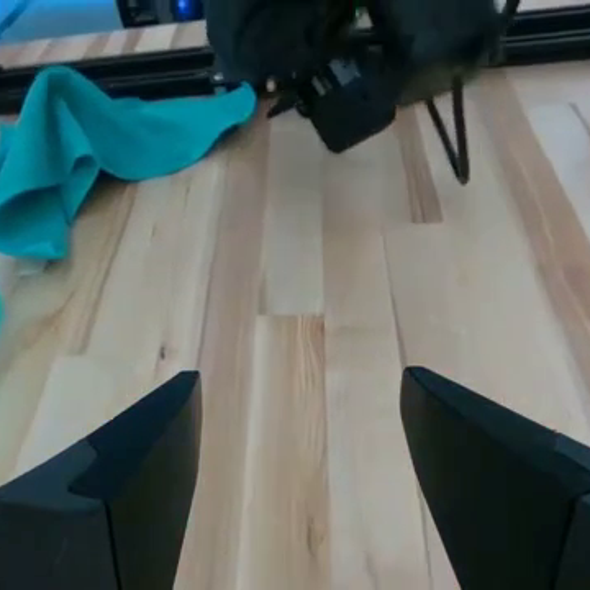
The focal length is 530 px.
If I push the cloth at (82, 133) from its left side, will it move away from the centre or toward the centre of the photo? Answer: toward the centre
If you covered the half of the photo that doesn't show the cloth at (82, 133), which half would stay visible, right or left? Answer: left
